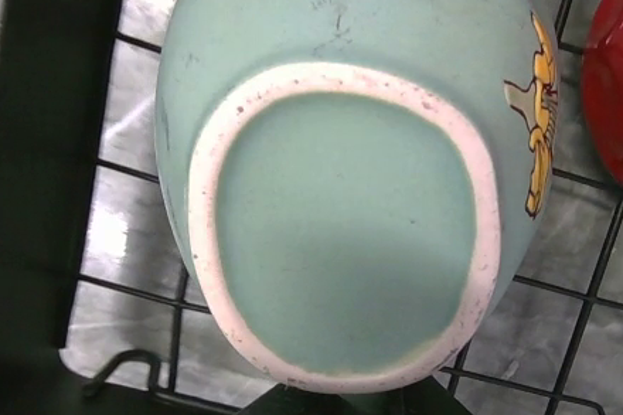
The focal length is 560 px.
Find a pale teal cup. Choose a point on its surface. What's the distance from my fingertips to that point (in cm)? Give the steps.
Where the fingertips would meet: at (367, 341), depth ≈ 14.9 cm
Pale teal cup: at (358, 84), depth ≈ 6.4 cm
Ahead = object depth − fingertip depth = 6.4 − 14.9 = -8.5 cm
Right of the fingertips ≈ 0.2 cm
Down from the fingertips ≈ -4.0 cm
Distance = √(ahead² + right² + down²) = √((-8.5)² + 0.2² + (-4.0)²) = 9.4 cm
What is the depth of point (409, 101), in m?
0.07
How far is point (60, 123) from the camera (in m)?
0.14
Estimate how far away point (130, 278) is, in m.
0.19
